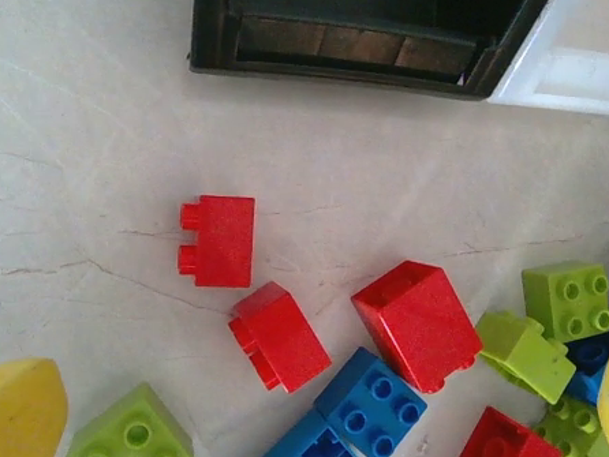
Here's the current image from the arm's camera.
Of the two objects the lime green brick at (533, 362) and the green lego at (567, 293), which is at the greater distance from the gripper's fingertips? the green lego
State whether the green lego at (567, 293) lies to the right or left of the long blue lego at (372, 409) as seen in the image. right
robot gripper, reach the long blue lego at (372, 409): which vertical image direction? down
